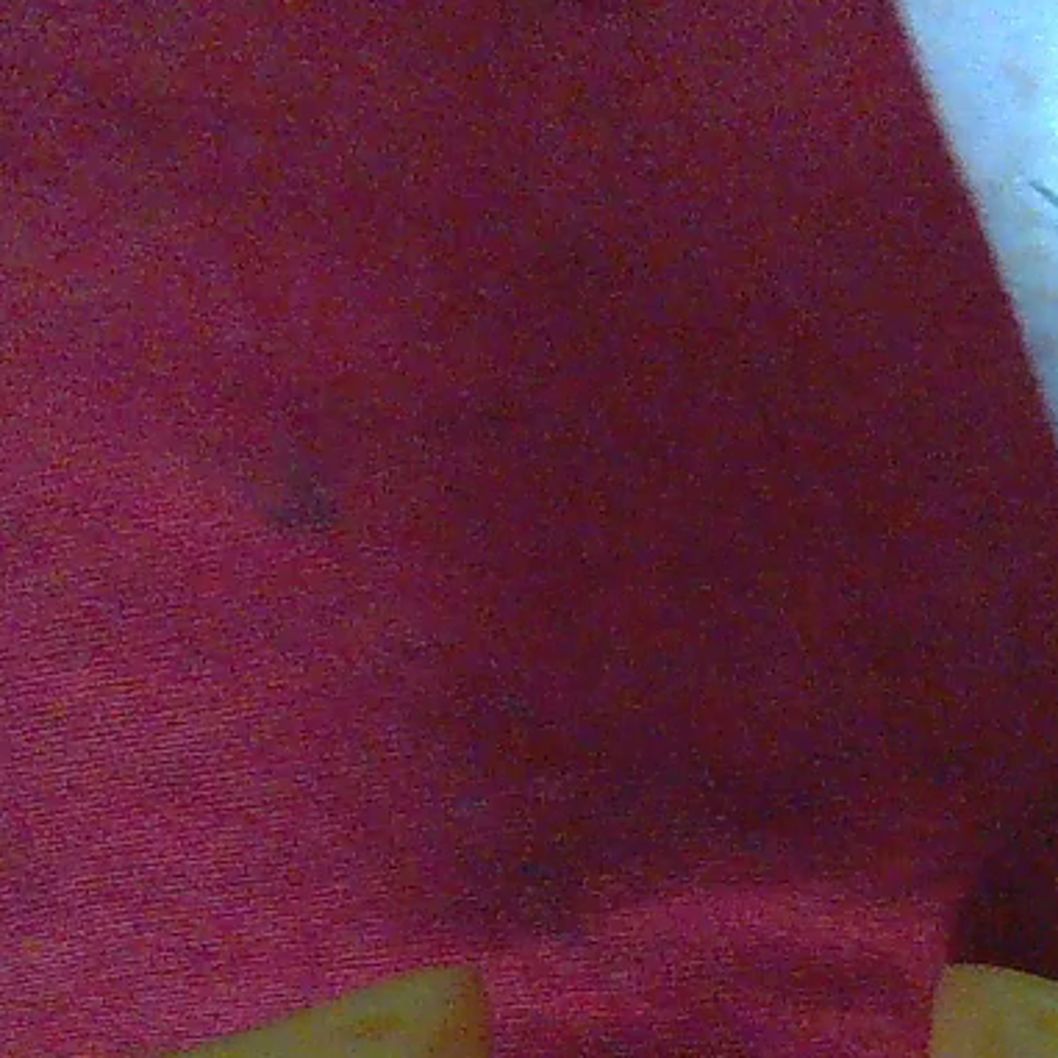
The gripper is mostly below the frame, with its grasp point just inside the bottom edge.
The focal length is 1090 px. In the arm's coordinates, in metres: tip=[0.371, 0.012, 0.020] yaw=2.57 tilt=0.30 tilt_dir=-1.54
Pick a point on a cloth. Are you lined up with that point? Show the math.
Cloth: at (431, 476)
Where the gripper would land: (723, 973)
Error right in the picture: about -0.026 m
Error up in the picture: about 0.046 m
Picture right, in the arm's axes = (cos(yaw), sin(yaw)) = (cos(2.57), sin(2.57)) = (-0.841, 0.541)
Picture up, in the arm's axes = (-sin(yaw), cos(yaw)) = (-0.541, -0.841)
Move = error right * picture right + error up * picture up = -0.026 * (-0.841, 0.541) + 0.046 * (-0.541, -0.841) = (-0.003, -0.053) m
New position = tip + move = (0.371, 0.012) + (-0.003, -0.053) = (0.368, -0.041) m
Distance to move = sqrt((-0.003)^2 + (-0.053)^2) = 0.053 m
Lined up (within 0.02 m)? 0.053 >= 0.02, so no
